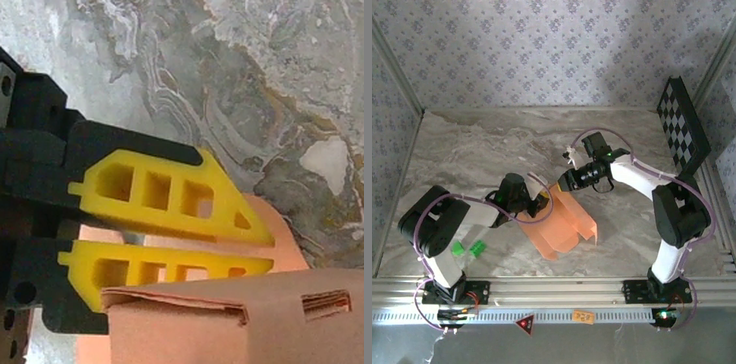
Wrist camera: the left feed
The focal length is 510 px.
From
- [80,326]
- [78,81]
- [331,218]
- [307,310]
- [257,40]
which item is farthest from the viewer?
[78,81]

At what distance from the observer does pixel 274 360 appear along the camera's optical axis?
8.9 centimetres

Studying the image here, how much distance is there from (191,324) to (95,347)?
185 millimetres

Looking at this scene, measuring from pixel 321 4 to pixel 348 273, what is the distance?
10.5cm

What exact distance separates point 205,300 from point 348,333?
0.038 meters

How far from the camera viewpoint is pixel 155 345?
100 millimetres

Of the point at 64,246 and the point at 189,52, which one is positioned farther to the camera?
the point at 189,52

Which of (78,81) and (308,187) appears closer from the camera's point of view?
(308,187)

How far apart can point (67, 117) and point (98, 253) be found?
6.9cm

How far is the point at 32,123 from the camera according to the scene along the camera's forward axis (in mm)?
178

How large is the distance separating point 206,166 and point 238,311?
0.245ft

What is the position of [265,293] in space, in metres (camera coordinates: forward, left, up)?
(0.098, -0.016, -0.022)

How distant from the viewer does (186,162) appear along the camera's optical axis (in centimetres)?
15.8

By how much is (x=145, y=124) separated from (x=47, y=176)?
111 millimetres

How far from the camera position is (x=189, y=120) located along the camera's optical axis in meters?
0.235

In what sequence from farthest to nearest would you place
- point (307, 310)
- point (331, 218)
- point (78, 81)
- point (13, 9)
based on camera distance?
point (13, 9)
point (78, 81)
point (331, 218)
point (307, 310)

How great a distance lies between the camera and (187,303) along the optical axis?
9.5 centimetres

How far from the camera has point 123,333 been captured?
0.351 ft

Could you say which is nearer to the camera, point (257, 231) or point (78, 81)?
point (257, 231)

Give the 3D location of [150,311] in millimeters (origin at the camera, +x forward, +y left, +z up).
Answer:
(101, 6, -26)

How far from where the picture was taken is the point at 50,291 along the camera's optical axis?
0.473 feet

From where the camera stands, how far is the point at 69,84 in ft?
0.986

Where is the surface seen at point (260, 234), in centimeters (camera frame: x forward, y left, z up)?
(15.8, -2.5, -1.6)
